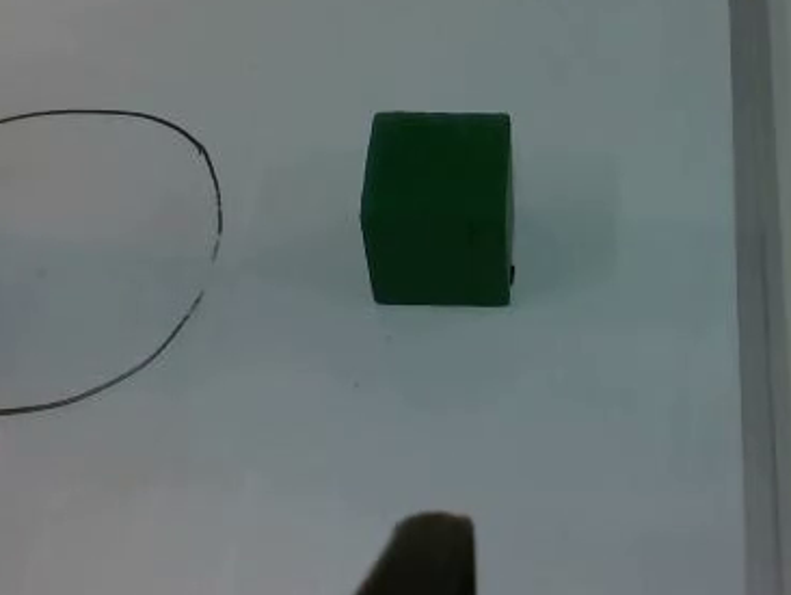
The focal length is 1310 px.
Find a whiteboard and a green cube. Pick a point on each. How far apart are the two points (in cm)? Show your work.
Whiteboard: pixel (199, 511), depth: about 42.1 cm
Green cube: pixel (439, 169), depth: about 43.9 cm
Difference in the image plane: about 13.3 cm
Depth difference = 43.9 - 42.1 = 1.8 cm
Straight-line distance = sqrt(difference in the image plane^2 + depth difference^2) = sqrt(13.3^2 + 1.8^2) = 13.4 cm
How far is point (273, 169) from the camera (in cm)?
51.6
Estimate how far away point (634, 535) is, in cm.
40.9
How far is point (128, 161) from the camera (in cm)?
52.2
